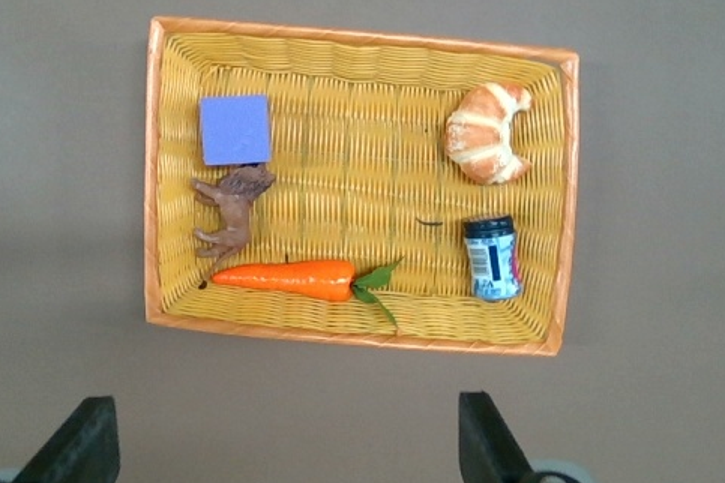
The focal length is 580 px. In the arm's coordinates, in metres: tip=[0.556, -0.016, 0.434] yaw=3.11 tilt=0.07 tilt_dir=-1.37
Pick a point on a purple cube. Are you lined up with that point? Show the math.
Purple cube: pixel (233, 122)
Spot straight below the gripper: (321, 227)
Gap right in the image ≈ -0.076 m
Gap up in the image ≈ 0.104 m
Image right, in the arm's axes = (cos(yaw), sin(yaw)) = (cos(3.11), sin(3.11)) = (-1.000, 0.032)
Image up, in the arm's axes = (-sin(yaw), cos(yaw)) = (-0.032, -1.000)
Move = gap right * image right + gap up * image up = -0.076 * (-1.000, 0.032) + 0.104 * (-0.032, -1.000) = (0.073, -0.106) m
New position = tip + move = (0.556, -0.016) + (0.073, -0.106) = (0.629, -0.122) m
Distance to move = sqrt(0.073^2 + (-0.106)^2) = 0.129 m
Lined up (within 0.02 m)? 0.129 >= 0.02, so no
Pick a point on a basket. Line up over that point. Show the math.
Basket: pixel (367, 192)
Spot straight below the gripper: (321, 227)
Gap right in the image ≈ 0.047 m
Gap up in the image ≈ 0.034 m
Image right, in the arm's axes = (cos(yaw), sin(yaw)) = (cos(3.11), sin(3.11)) = (-1.000, 0.032)
Image up, in the arm's axes = (-sin(yaw), cos(yaw)) = (-0.032, -1.000)
Move = gap right * image right + gap up * image up = 0.047 * (-1.000, 0.032) + 0.034 * (-0.032, -1.000) = (-0.048, -0.032) m
New position = tip + move = (0.556, -0.016) + (-0.048, -0.032) = (0.508, -0.048) m
Distance to move = sqrt((-0.048)^2 + (-0.032)^2) = 0.058 m
Lined up already (within 0.02 m)? 0.058 >= 0.02, so no
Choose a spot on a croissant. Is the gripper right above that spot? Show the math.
Croissant: pixel (481, 125)
Spot straight below the gripper: (321, 227)
Gap right in the image ≈ 0.151 m
Gap up in the image ≈ 0.099 m
Image right, in the arm's axes = (cos(yaw), sin(yaw)) = (cos(3.11), sin(3.11)) = (-1.000, 0.032)
Image up, in the arm's axes = (-sin(yaw), cos(yaw)) = (-0.032, -1.000)
Move = gap right * image right + gap up * image up = 0.151 * (-1.000, 0.032) + 0.099 * (-0.032, -1.000) = (-0.154, -0.094) m
New position = tip + move = (0.556, -0.016) + (-0.154, -0.094) = (0.402, -0.110) m
Distance to move = sqrt((-0.154)^2 + (-0.094)^2) = 0.180 m
Lined up (within 0.02 m)? 0.180 >= 0.02, so no
